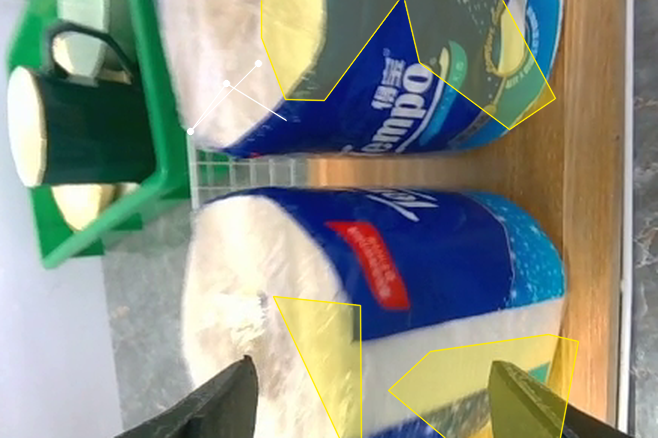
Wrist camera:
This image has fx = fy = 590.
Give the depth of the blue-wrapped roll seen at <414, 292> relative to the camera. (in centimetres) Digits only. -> 18.0
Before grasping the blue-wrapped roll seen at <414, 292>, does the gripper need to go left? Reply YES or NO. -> NO
